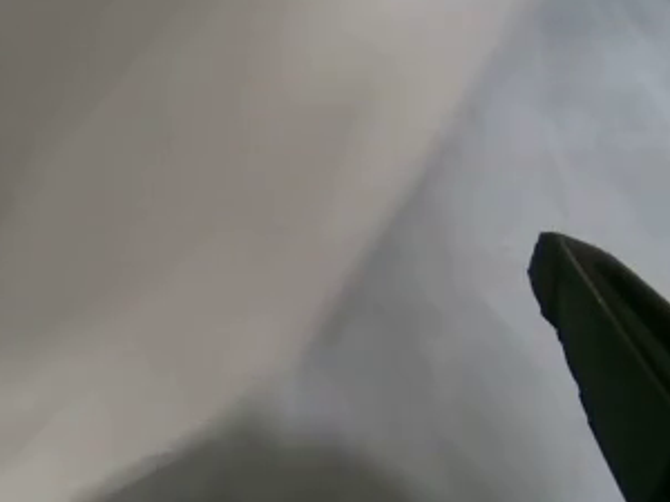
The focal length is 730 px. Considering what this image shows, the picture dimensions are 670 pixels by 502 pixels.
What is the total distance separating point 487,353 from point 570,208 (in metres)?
0.137

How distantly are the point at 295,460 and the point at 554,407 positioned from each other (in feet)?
0.741

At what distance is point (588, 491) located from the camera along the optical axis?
24.67 inches

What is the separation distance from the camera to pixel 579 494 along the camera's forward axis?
24.72 inches

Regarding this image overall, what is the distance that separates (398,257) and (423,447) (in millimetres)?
166

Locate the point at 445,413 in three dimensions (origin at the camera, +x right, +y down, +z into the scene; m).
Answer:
(0.091, 0.140, 0.648)

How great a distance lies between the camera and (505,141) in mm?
660

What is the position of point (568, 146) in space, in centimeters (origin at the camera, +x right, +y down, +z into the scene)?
(18.9, -8.6, 64.9)

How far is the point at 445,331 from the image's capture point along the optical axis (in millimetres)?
654

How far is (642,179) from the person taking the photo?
0.635 m

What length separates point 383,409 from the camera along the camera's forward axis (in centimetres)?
65.8

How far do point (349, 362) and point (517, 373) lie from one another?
5.50 inches

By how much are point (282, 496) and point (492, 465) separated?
0.187 metres

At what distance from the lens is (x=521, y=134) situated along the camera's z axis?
659mm

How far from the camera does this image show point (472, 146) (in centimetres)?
66.4

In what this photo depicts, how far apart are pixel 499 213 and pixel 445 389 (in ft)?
0.515

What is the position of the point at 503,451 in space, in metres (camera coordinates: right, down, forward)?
(0.137, 0.168, 0.637)

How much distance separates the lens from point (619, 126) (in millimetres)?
643
